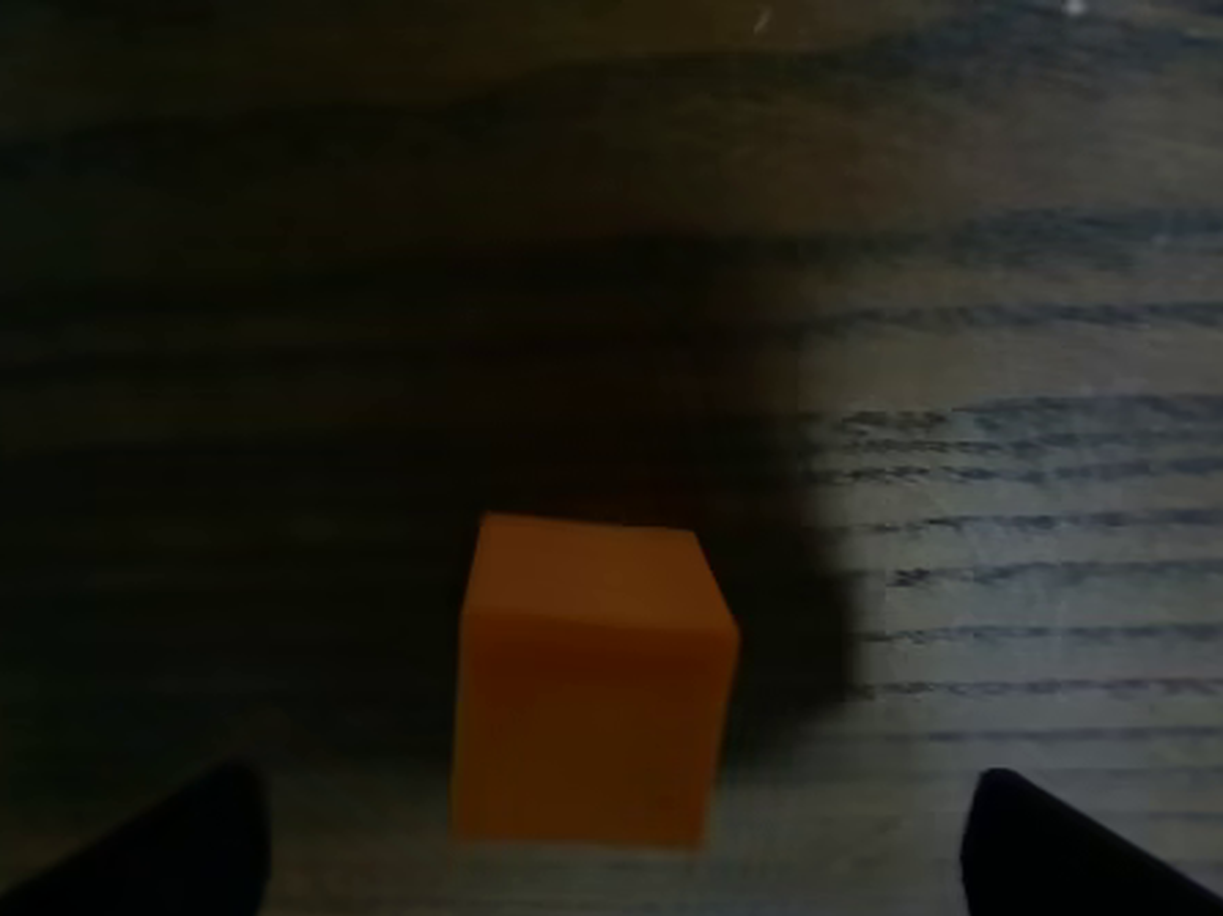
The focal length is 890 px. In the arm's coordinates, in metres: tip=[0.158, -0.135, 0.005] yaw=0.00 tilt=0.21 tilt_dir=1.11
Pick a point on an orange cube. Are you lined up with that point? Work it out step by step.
Orange cube: at (601, 632)
Going straight down, the gripper lands at: (607, 823)
Error right in the picture ~ -0.002 m
Error up in the picture ~ 0.028 m
Picture right, in the arm's axes = (cos(yaw), sin(yaw)) = (cos(0.00), sin(0.00)) = (1.000, 0.000)
Picture up, in the arm's axes = (-sin(yaw), cos(yaw)) = (0.000, 1.000)
Move = error right * picture right + error up * picture up = -0.002 * (1.000, 0.000) + 0.028 * (0.000, 1.000) = (-0.002, 0.028) m
Target = tip + move = (0.158, -0.135) + (-0.002, 0.028) = (0.156, -0.107) m
Length of the move = sqrt((-0.002)**2 + 0.028**2) = 0.028 m
Lined up (within 0.02 m)? 0.028 >= 0.02, so no
